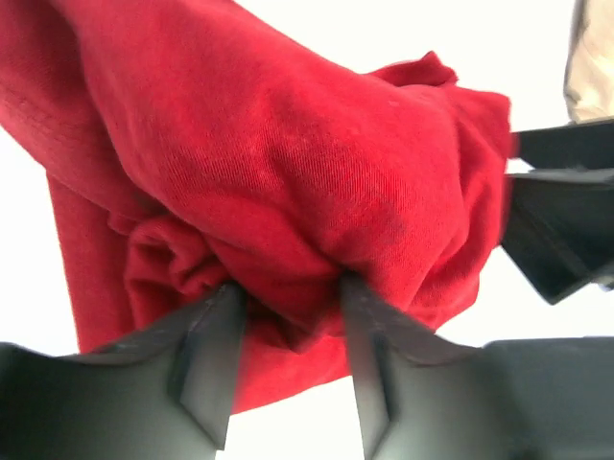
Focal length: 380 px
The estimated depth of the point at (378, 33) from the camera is 18.3 cm.
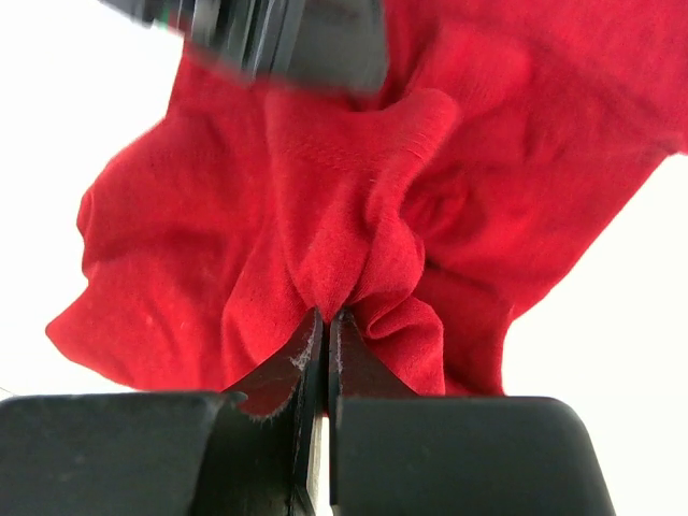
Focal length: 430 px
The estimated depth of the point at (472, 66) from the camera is 18.6 cm.
